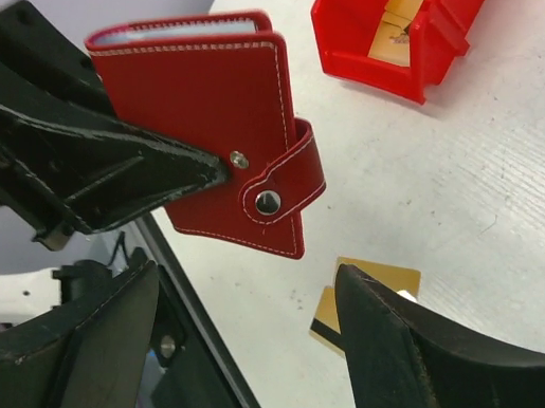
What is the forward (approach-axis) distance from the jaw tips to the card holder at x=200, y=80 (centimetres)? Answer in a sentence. For the fingertips to be even with the card holder at x=200, y=80, the arm must advance 5.4 cm.
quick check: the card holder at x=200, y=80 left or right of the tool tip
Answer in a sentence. The card holder at x=200, y=80 is positioned to the gripper's left.
